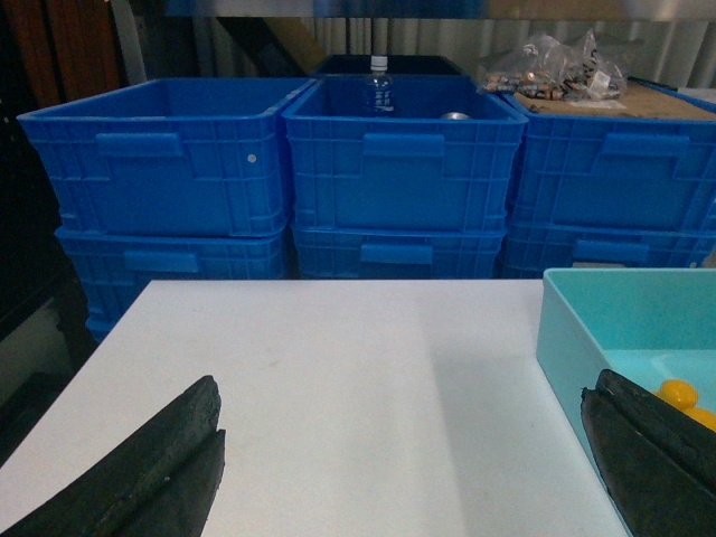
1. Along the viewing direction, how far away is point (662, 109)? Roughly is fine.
around 72 cm
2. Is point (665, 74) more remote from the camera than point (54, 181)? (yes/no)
yes
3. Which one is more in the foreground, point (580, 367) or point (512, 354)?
point (580, 367)
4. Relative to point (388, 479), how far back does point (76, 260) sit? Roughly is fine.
around 29 cm
